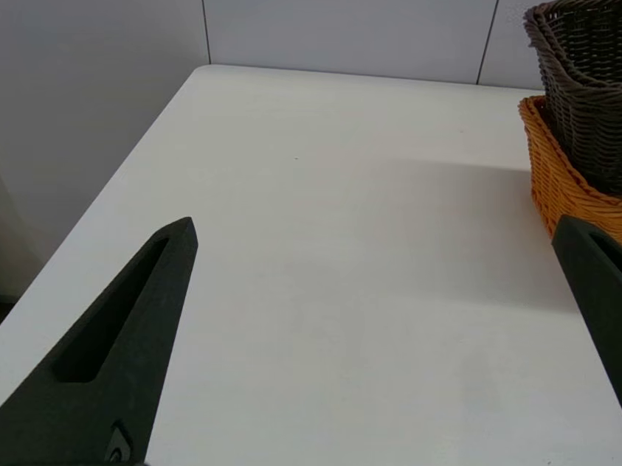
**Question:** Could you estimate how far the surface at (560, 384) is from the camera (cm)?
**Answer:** That's 32.0 cm.

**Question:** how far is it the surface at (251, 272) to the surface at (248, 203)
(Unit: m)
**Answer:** I get 0.093 m.

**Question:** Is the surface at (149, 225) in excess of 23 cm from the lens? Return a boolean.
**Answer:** true

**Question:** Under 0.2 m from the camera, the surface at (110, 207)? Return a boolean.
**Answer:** false

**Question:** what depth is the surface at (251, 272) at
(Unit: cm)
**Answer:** Close to 39.5 cm.

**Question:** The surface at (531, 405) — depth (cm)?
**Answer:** About 30.6 cm from the camera.

